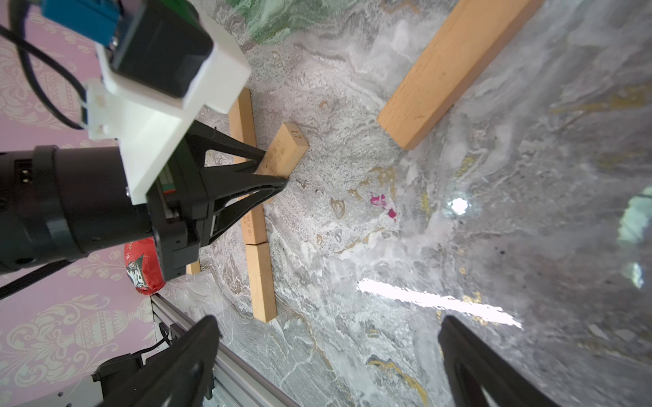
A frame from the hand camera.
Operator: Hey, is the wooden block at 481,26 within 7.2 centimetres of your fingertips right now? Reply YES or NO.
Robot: NO
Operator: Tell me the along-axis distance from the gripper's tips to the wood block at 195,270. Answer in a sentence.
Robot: The remaining forward travel before the fingers are even with the wood block at 195,270 is 22.3 centimetres.
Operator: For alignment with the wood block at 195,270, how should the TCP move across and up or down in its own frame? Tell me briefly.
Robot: Move 21.6 centimetres left and 17.7 centimetres down.
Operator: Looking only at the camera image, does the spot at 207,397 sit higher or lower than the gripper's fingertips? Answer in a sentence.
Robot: In the camera image, the spot at 207,397 appears lower than the gripper's fingertips.
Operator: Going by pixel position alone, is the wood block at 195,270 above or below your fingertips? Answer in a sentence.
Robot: The wood block at 195,270 appears above the fingertips in the photo.
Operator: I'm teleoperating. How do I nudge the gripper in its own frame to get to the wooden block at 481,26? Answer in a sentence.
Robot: Move the gripper 6.5 centimetres right, 10.6 centimetres up and 5.5 centimetres forward.
